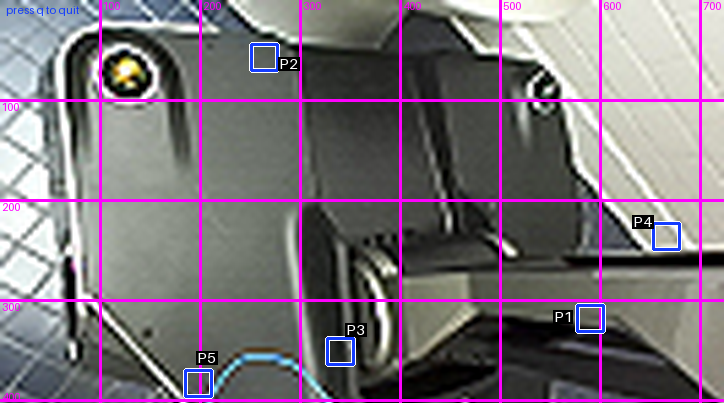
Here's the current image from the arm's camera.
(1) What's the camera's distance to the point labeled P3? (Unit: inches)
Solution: Approx. 18.4 inches.
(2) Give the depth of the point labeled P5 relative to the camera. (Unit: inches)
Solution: Approx. 16.7 inches.
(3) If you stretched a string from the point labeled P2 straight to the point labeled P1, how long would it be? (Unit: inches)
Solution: Approx. 16.1 inches.
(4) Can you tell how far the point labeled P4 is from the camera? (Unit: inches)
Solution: Approx. 47.1 inches.
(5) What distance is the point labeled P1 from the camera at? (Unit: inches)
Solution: Approx. 10.9 inches.
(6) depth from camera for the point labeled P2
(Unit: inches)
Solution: Approx. 20.8 inches.
